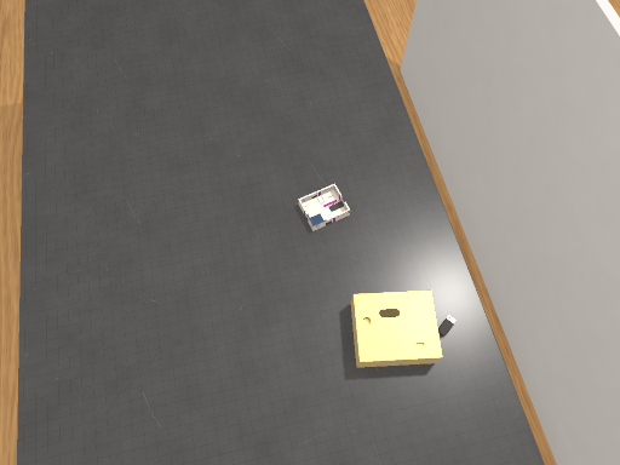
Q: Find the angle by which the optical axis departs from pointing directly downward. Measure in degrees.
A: 25°
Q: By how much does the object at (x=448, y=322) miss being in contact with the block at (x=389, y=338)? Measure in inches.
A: 0.4 inches
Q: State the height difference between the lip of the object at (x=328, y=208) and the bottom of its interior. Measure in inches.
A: 0.7 inches
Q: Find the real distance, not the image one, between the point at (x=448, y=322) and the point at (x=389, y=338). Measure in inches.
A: 4.7 inches
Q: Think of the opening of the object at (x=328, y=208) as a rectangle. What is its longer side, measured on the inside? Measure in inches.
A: 2.7 inches
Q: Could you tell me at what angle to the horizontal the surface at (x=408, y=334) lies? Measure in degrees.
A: 0°
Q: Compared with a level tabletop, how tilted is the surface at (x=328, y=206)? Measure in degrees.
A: 0°
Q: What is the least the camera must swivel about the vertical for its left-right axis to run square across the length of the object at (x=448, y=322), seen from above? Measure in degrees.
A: 39°
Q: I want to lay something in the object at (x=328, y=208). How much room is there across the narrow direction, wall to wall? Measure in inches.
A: 2.2 inches
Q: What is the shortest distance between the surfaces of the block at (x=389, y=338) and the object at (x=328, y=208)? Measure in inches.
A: 5.8 inches
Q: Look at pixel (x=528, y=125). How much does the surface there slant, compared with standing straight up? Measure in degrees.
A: 0°
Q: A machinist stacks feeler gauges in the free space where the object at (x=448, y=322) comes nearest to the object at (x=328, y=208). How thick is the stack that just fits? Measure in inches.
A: 9.7 inches
